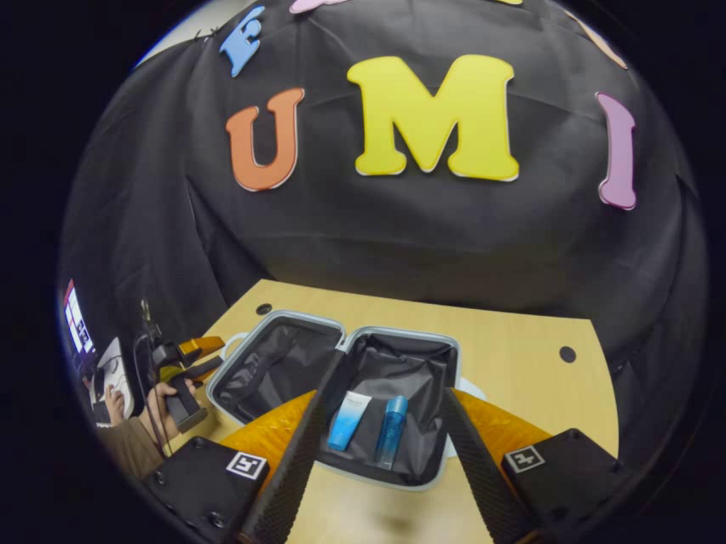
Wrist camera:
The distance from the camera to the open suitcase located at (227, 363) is 536 mm.
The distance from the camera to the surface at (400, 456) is 347 mm.
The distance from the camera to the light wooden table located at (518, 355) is 520 mm.
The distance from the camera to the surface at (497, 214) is 582 mm.
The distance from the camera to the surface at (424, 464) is 327 mm.
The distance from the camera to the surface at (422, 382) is 474 mm.
